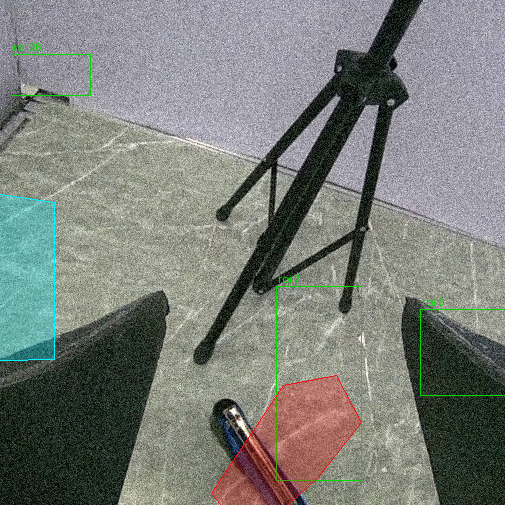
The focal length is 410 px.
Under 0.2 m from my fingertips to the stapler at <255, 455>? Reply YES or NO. NO
